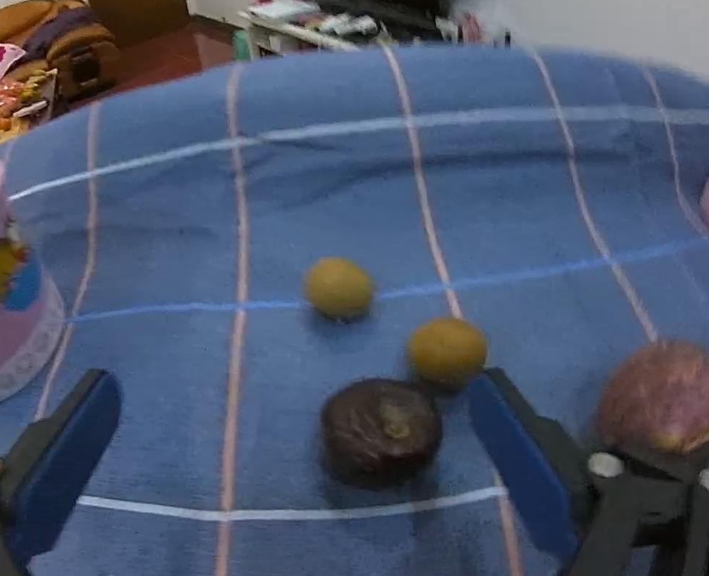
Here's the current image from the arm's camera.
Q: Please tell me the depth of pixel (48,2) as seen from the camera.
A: That's 90.3 inches.
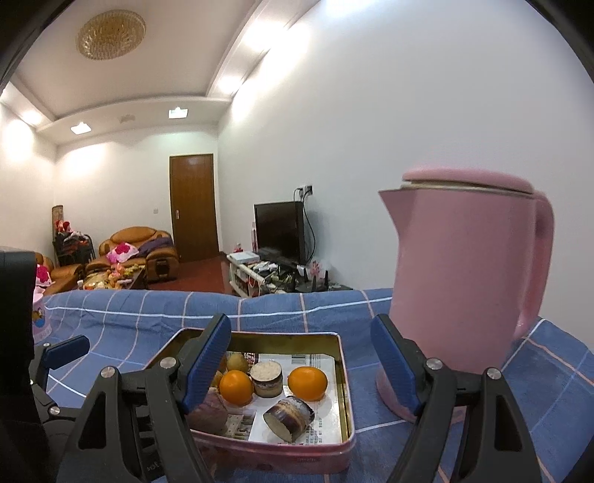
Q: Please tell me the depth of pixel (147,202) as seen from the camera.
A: That's 136.7 inches.
